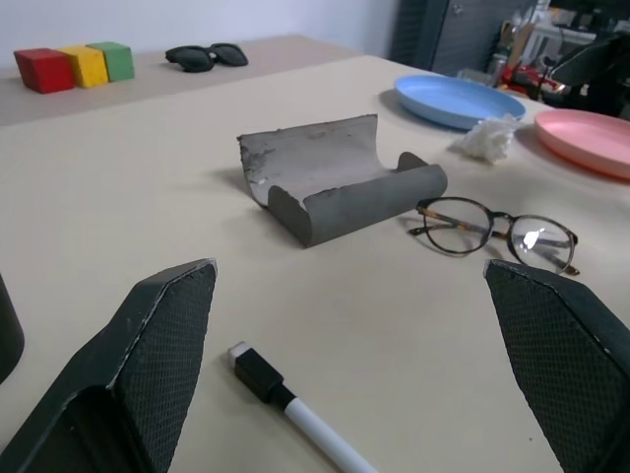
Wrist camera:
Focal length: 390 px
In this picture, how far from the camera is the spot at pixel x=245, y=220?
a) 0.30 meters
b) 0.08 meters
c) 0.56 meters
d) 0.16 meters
a
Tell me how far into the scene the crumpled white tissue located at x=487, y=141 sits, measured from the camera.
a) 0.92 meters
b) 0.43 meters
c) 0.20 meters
b
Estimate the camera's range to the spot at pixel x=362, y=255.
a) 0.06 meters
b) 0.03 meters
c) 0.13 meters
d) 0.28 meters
d
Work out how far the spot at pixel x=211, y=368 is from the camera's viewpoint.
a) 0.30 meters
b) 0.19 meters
b
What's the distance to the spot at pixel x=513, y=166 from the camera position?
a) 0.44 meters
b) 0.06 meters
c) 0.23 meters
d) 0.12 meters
a
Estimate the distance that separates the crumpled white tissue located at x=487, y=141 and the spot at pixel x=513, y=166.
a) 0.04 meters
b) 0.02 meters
a
